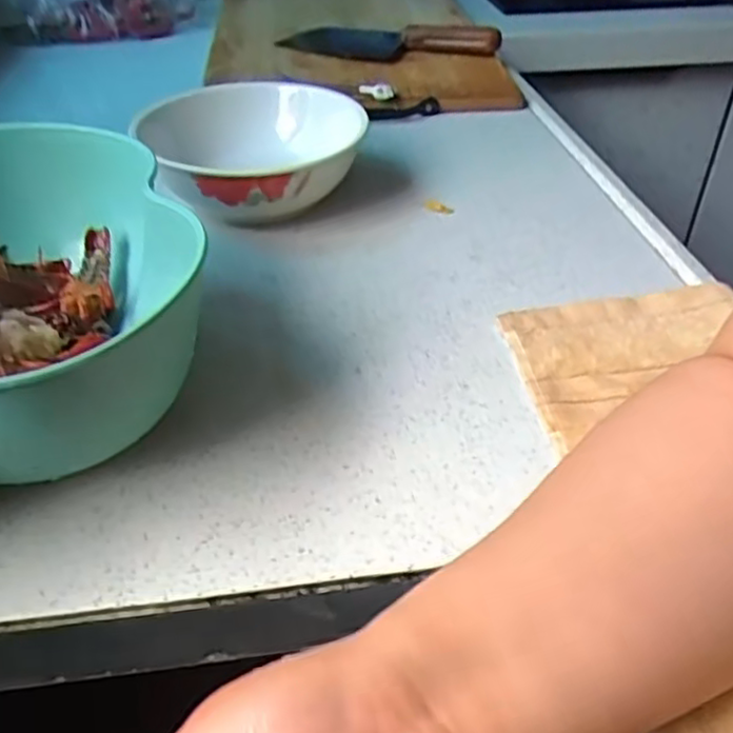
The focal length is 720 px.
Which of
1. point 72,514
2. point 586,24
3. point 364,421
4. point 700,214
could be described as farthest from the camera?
point 700,214

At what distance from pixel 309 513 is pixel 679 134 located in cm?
93.2

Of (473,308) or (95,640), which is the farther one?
(473,308)

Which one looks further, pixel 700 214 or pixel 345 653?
pixel 700 214

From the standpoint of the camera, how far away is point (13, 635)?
274 millimetres

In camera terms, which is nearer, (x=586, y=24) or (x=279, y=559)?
(x=279, y=559)

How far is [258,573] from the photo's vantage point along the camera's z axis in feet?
0.946

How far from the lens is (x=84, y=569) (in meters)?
0.291

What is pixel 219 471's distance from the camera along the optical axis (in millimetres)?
331

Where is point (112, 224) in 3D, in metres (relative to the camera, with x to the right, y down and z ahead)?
(-0.145, -0.081, 0.410)

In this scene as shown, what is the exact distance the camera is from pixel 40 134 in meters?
0.401

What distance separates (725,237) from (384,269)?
0.868m

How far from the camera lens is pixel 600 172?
561 millimetres

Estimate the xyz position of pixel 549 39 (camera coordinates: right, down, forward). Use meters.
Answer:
(0.226, -0.404, 0.889)

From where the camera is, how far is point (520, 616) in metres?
0.205

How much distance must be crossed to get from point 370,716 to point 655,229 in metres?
0.402

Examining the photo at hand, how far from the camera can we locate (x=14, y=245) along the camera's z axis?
43.1cm

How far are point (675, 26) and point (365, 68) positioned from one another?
49.5cm

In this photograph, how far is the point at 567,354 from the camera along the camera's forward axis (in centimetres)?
38.7

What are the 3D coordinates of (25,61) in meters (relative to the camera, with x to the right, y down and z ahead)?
(-0.427, -0.382, 0.902)

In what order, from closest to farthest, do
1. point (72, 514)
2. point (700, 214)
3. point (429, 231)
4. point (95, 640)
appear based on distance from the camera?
point (95, 640) → point (72, 514) → point (429, 231) → point (700, 214)

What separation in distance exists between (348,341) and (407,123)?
12.54 inches

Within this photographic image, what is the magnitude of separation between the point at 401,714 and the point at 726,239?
1.126 metres
